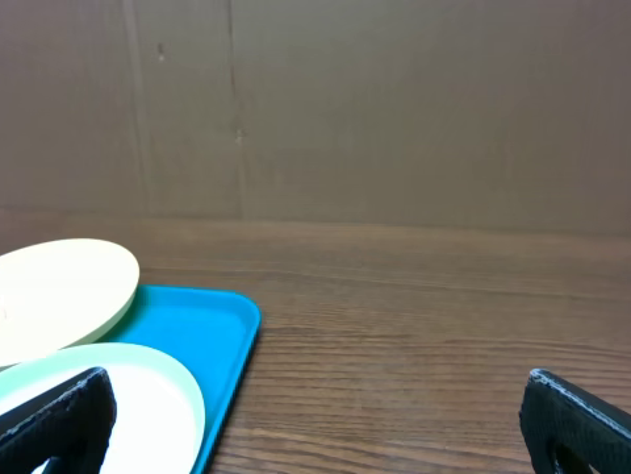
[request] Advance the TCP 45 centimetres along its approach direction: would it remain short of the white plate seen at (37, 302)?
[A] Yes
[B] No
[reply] B
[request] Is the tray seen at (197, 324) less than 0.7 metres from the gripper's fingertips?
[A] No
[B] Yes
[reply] B
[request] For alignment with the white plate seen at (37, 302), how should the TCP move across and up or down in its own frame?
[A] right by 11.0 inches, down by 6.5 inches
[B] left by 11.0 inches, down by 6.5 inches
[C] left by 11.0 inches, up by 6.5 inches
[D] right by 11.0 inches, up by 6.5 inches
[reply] B
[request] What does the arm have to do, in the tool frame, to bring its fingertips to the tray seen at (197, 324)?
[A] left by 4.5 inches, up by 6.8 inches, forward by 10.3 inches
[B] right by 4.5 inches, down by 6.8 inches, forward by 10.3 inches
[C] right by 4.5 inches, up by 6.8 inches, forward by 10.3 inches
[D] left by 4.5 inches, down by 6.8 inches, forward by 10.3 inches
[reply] D
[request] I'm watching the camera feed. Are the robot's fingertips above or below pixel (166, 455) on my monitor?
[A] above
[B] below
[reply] A
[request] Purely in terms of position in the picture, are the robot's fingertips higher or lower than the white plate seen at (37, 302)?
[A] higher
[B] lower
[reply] B
